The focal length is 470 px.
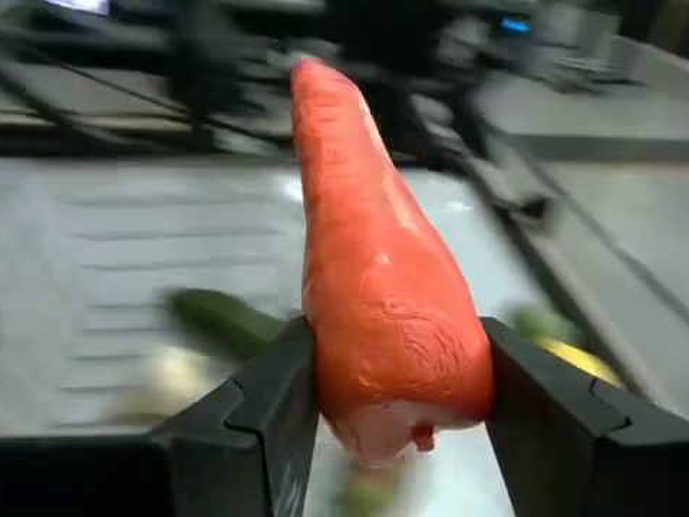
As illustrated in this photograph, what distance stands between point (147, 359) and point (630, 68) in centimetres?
501.1

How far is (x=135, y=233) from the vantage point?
490 mm

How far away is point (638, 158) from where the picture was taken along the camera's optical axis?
3014 mm

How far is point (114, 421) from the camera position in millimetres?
313

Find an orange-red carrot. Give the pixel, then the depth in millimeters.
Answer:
(376,287), 96 millimeters

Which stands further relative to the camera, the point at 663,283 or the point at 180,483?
the point at 663,283

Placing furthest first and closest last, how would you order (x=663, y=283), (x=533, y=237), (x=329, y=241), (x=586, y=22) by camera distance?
(x=586, y=22)
(x=663, y=283)
(x=533, y=237)
(x=329, y=241)

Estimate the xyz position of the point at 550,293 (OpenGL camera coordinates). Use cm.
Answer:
(20.1, -3.4, -45.2)

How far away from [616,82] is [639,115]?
2.359ft

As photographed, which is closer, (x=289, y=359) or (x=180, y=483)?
(x=180, y=483)

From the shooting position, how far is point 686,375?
152.0 cm

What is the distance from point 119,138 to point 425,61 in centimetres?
43.1

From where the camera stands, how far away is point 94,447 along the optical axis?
0.036m

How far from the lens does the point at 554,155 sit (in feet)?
9.666

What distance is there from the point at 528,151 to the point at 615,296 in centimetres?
140.0

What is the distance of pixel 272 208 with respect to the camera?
0.552 m

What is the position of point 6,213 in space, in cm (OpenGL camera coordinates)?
(-35.9, 4.8, -49.9)

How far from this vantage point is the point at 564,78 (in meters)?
4.141
